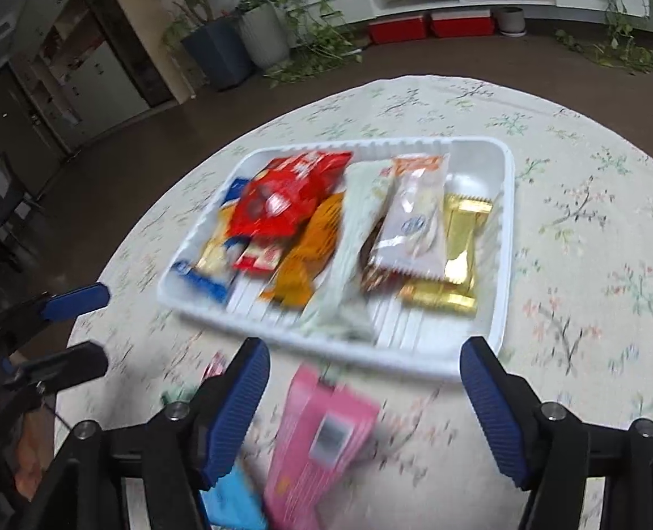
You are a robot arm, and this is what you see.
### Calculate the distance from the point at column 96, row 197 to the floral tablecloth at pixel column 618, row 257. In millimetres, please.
about 2881 mm

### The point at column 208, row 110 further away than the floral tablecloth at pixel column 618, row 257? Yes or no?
yes

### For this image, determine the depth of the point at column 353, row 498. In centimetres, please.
about 16.4 cm

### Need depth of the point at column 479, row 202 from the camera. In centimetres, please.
about 23.0 cm

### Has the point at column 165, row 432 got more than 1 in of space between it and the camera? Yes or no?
yes

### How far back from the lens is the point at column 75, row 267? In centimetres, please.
about 169.6 cm

